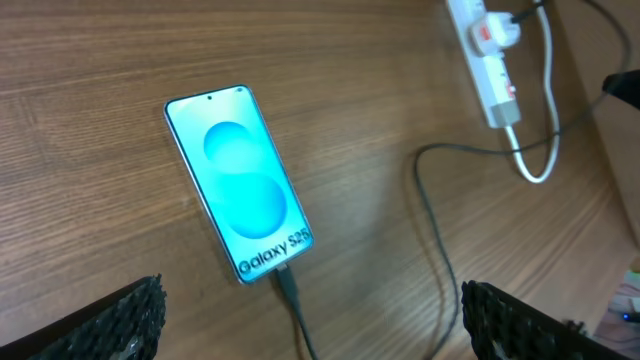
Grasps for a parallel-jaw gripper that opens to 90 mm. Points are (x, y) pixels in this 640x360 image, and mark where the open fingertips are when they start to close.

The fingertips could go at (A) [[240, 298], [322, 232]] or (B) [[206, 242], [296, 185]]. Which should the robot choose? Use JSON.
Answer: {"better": "B", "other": "slips"}

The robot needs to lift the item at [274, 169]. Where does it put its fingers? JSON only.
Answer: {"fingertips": [[193, 217], [294, 174]]}

